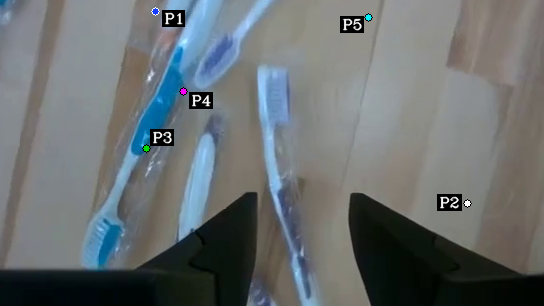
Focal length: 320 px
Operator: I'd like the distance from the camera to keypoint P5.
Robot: 18 cm
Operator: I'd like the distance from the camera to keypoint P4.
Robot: 17 cm
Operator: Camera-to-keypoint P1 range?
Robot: 17 cm
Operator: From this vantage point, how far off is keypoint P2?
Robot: 19 cm
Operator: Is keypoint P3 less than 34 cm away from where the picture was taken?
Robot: Yep
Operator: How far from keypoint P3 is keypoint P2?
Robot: 18 cm
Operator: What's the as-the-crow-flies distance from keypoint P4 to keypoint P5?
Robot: 11 cm
